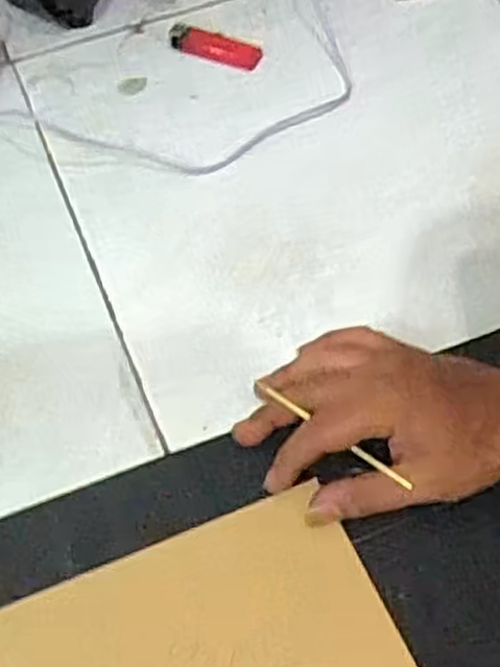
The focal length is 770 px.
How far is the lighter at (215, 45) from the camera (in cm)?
62.7
